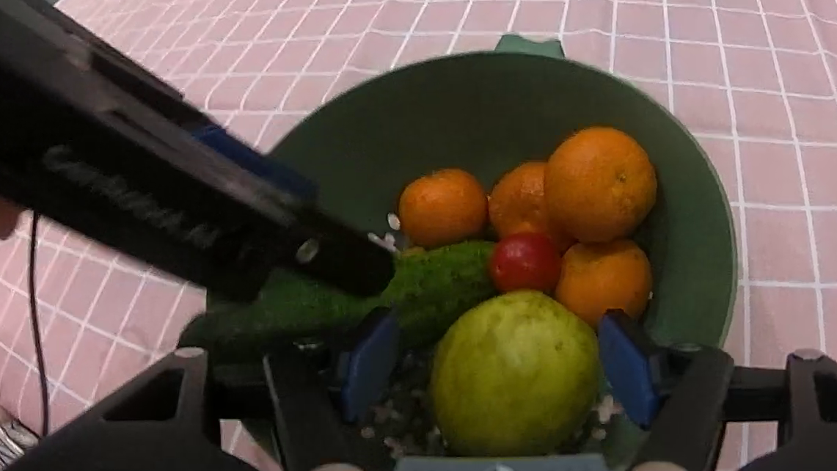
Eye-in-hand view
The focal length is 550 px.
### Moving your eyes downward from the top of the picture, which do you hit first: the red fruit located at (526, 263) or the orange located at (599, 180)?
The orange.

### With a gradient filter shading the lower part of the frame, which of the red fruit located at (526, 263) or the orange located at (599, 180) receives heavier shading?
The red fruit.

